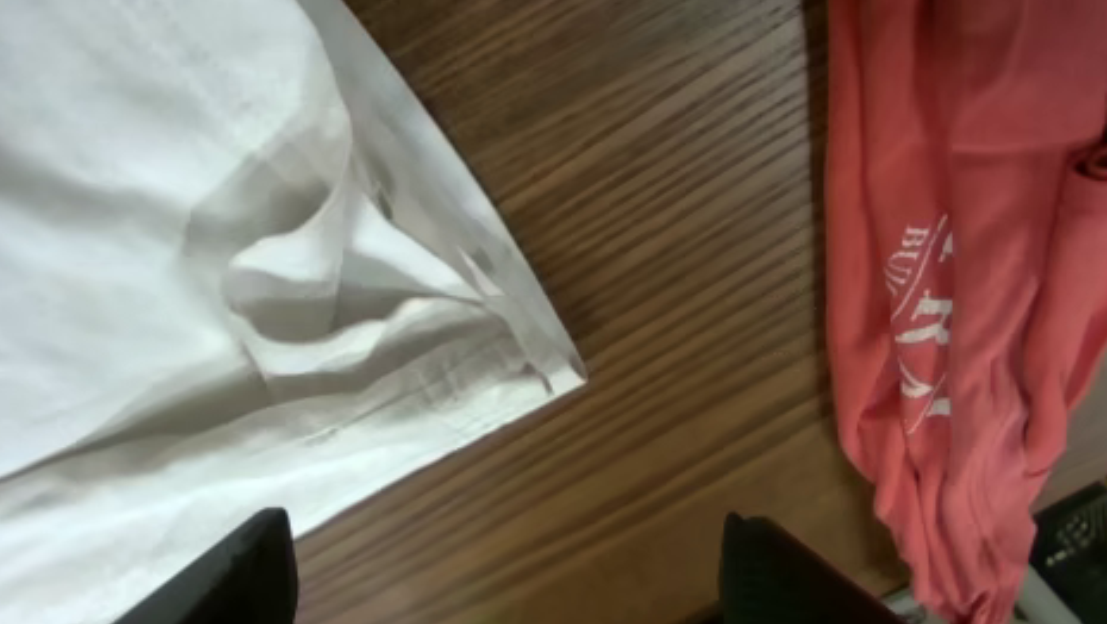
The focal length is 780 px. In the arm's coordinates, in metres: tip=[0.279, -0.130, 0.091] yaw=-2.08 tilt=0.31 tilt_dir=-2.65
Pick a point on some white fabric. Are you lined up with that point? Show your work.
White fabric: pixel (160, 306)
Spot straight below the gripper: (414, 181)
Error right in the image ~ -0.061 m
Error up in the image ~ -0.027 m
Image right, in the arm's axes = (cos(yaw), sin(yaw)) = (cos(-2.08), sin(-2.08)) = (-0.487, -0.873)
Image up, in the arm's axes = (-sin(yaw), cos(yaw)) = (0.873, -0.487)
Move = error right * image right + error up * image up = -0.061 * (-0.487, -0.873) + (-0.027) * (0.873, -0.487) = (0.006, 0.066) m
Target = tip + move = (0.279, -0.130) + (0.006, 0.066) = (0.285, -0.064) m
Length of the move = sqrt(0.006**2 + 0.066**2) = 0.066 m
Lined up (within 0.02 m)? 0.066 >= 0.02, so no
